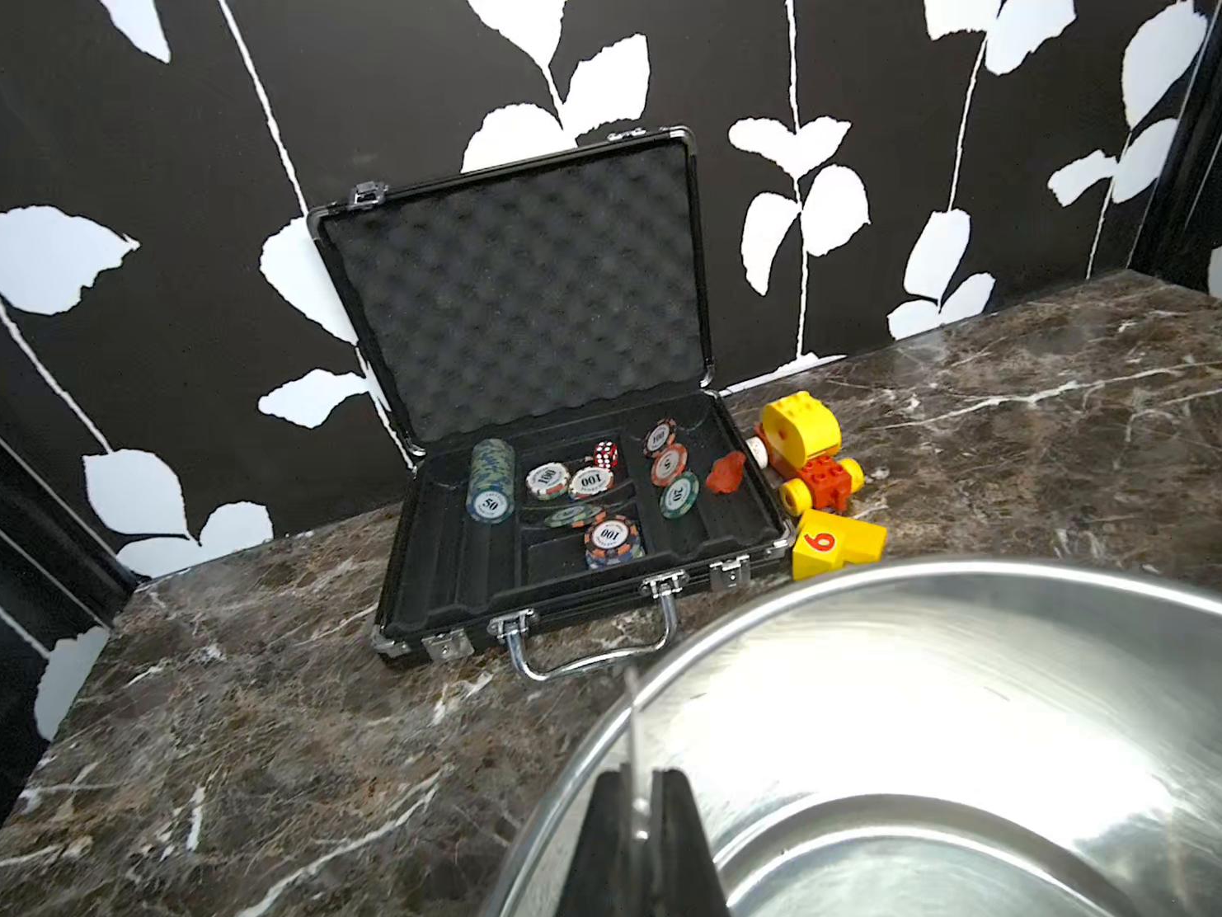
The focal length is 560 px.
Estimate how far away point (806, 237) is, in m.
0.562
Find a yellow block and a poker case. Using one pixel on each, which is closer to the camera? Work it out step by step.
Yellow block: at (797, 420), depth ≈ 42.2 cm
Poker case: at (517, 279), depth ≈ 46.4 cm
Compare the depths: 42.2 < 46.4
Answer: yellow block
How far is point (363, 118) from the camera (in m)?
0.413
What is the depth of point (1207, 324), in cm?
54.7
